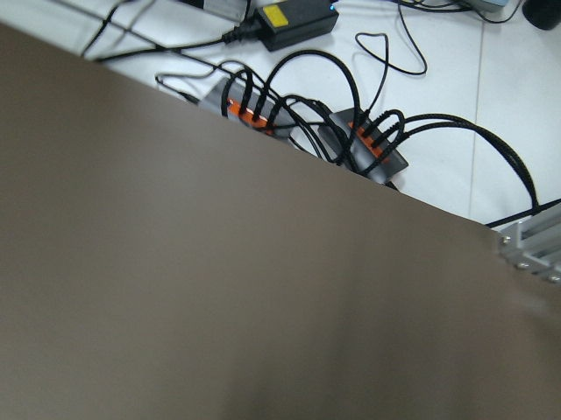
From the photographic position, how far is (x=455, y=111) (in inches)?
21.86

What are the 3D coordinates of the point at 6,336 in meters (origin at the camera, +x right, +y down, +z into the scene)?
(-0.134, 0.061, 0.198)

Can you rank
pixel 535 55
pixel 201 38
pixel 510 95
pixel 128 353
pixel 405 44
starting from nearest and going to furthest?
pixel 128 353, pixel 201 38, pixel 405 44, pixel 510 95, pixel 535 55

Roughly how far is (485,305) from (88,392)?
0.920ft

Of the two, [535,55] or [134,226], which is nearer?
[134,226]

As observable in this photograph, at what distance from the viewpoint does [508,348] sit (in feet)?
1.016

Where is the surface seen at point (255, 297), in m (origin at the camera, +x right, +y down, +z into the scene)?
(-0.016, 0.053, 0.253)

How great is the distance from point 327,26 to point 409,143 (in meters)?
0.174

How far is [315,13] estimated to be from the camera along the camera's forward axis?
47.4 cm

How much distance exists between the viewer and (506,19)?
2.223ft

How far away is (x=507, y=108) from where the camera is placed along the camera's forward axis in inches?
23.71

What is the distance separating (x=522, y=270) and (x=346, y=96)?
0.262 metres

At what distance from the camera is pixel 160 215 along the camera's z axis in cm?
25.1

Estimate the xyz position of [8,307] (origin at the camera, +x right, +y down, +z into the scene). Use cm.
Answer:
(-13.6, 4.8, 20.3)

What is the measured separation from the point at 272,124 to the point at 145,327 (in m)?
0.231

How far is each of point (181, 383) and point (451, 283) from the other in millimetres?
211

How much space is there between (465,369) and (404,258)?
0.088 m

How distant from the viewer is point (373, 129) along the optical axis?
16.75 inches

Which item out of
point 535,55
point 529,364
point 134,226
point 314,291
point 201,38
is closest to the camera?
point 134,226

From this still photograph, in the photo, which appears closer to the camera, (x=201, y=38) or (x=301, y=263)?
(x=301, y=263)

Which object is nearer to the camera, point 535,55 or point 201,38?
point 201,38

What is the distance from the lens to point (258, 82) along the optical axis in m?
0.418

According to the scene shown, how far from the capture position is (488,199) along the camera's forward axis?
0.518 m
